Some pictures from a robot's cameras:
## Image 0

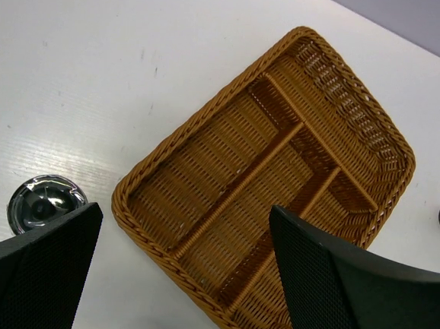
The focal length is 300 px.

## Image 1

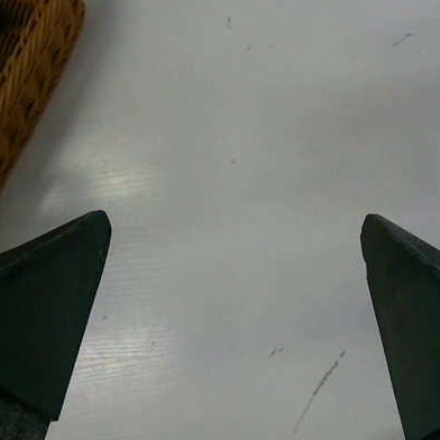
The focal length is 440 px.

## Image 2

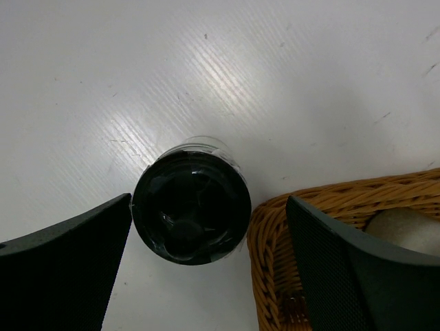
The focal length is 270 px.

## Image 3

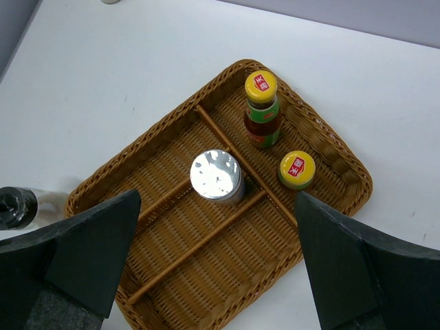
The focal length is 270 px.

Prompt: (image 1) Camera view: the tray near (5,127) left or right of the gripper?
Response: It's left for the tray near (5,127).

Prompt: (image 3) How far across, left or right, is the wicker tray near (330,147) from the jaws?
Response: Should be 16.2 cm right.

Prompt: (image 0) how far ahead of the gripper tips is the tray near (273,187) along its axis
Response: Something like 17.7 cm.

